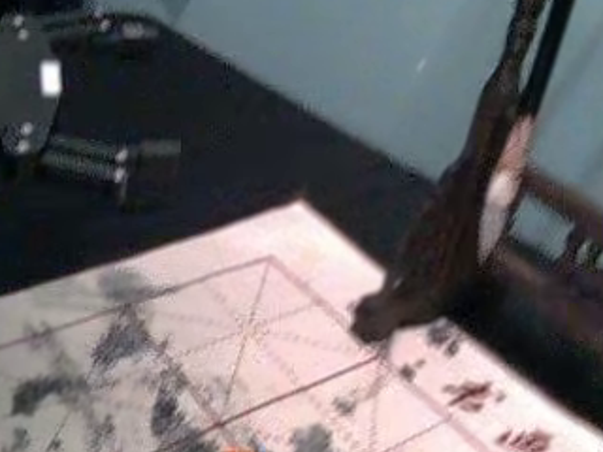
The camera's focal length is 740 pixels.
From where the picture was taken, the spot at <49, 202> is about 48.0 cm away.
From where the picture was taken, the spot at <42, 119> is about 31.2 cm away.
The spot at <573, 428> has a depth from the camera of 36.4 cm.
A straight line from the spot at <195, 8> to the spot at <308, 123> would be 21.8 cm long.
The camera's distance to the spot at <558, 396> comes out to 38.1 cm.
The extra depth of the spot at <308, 123> over the spot at <343, 420> is 26.5 cm.
A straight line from the spot at <49, 202> to the spot at <573, 428> would be 33.6 cm long.
